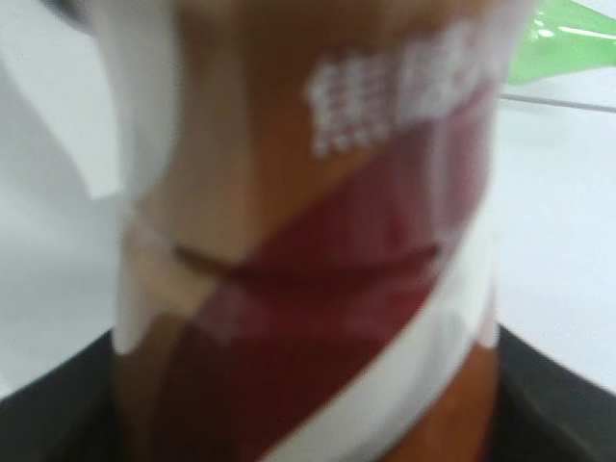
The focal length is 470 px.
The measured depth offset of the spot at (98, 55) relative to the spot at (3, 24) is 3.2 centimetres.
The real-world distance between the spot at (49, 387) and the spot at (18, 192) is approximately 11.0 centimetres.
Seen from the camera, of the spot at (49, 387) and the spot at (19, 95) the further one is the spot at (19, 95).
